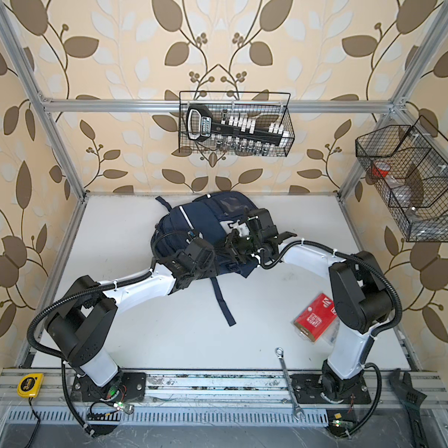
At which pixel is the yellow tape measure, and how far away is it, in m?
(29, 386), 0.739 m
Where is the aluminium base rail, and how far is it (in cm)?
(173, 398), 74.0 cm
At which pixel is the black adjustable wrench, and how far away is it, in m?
(411, 400), 0.725 m
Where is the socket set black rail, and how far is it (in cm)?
(199, 126), 88.1 cm
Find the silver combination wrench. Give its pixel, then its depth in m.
(298, 413), 0.710 m
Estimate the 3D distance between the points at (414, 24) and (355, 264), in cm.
73.6
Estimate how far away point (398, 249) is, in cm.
93.7
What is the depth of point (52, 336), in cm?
47.1
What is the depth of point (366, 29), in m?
0.780
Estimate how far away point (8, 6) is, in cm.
75.1
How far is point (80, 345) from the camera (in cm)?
44.3
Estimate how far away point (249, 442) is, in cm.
68.2
